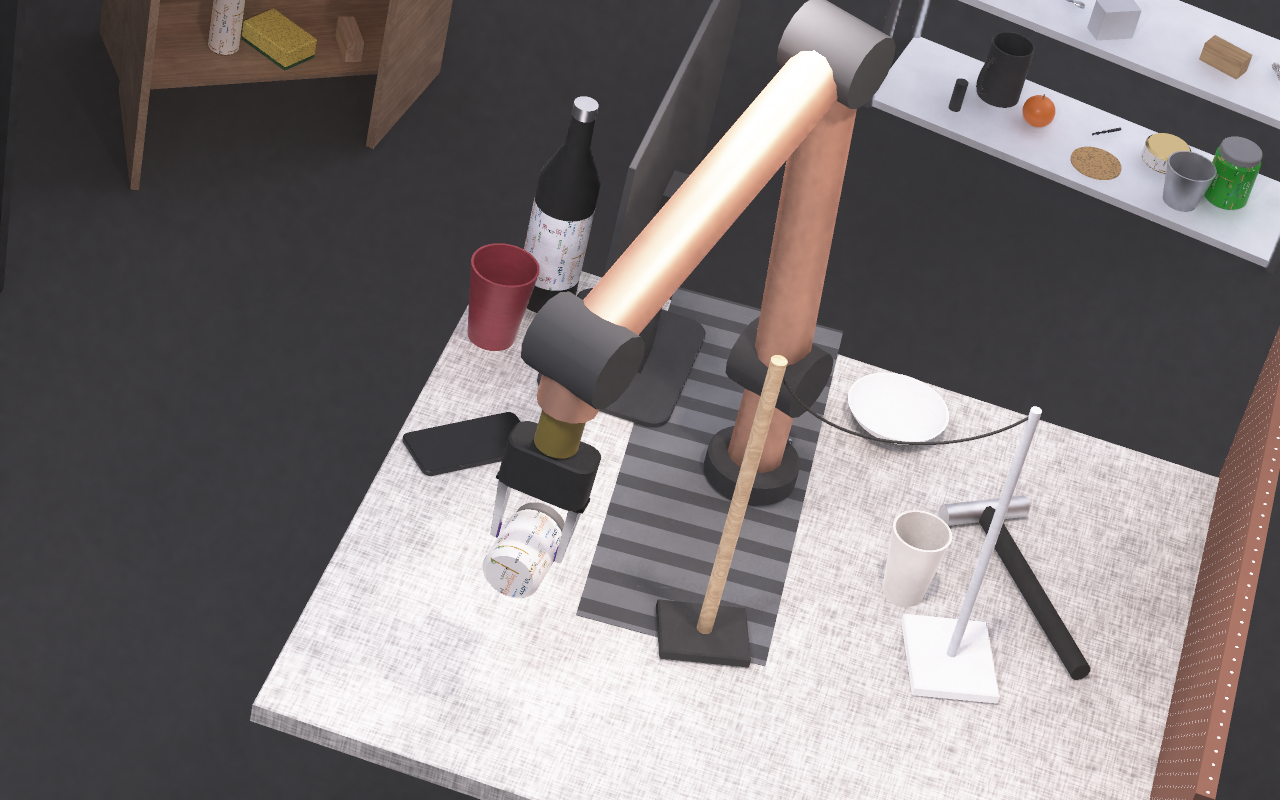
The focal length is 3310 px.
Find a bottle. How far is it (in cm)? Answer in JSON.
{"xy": [564, 209], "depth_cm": 404.7}
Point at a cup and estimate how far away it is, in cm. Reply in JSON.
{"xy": [499, 294], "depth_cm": 401.0}
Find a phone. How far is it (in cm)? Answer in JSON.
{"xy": [460, 443], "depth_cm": 392.9}
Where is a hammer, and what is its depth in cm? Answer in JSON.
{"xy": [1021, 574], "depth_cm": 391.7}
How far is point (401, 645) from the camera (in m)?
3.67
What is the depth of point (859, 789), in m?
3.63
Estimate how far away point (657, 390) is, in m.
4.07
